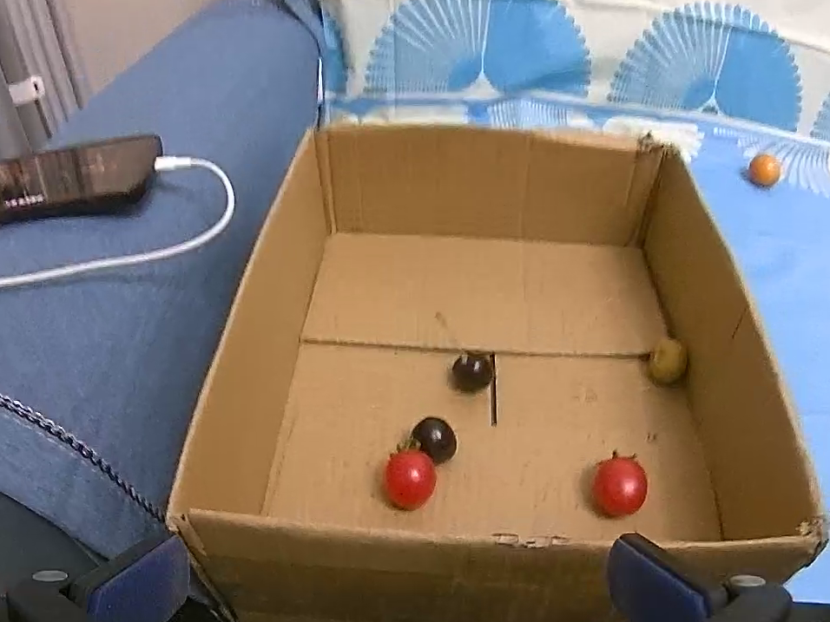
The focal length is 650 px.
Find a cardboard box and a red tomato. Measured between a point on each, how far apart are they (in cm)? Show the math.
Cardboard box: at (557, 255), depth ≈ 50.8 cm
Red tomato: at (620, 482), depth ≈ 33.6 cm
Gap across the image ≈ 15.8 cm
Depth gap = 50.8 - 33.6 = 17.2 cm
Total distance = √(gap across the image² + depth gap²) = √(15.8² + 17.2²) = 23.4 cm
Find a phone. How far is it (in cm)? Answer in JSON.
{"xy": [108, 173], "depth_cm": 35.4}
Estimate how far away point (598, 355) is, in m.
0.434
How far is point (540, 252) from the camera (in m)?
0.511
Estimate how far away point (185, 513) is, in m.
0.255
